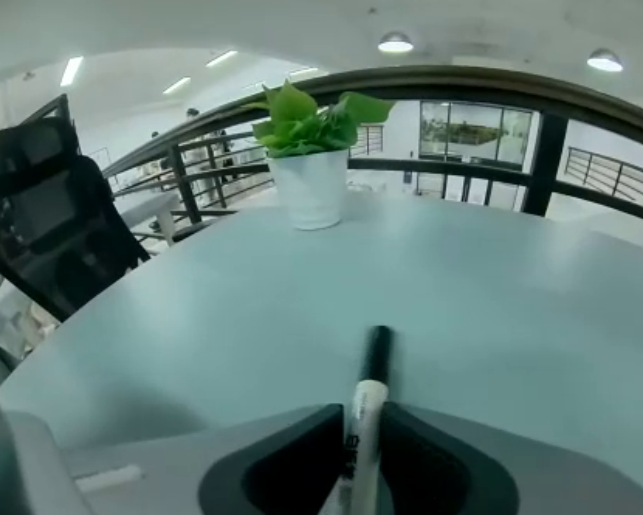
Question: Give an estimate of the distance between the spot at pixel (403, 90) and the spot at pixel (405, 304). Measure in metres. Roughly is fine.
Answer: About 0.55 m.

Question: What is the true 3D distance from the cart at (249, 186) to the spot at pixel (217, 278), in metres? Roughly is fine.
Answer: Cart not visible.

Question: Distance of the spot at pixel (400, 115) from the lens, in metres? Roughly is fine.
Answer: About 5.51 m.

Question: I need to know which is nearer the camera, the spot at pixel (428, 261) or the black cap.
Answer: The black cap.

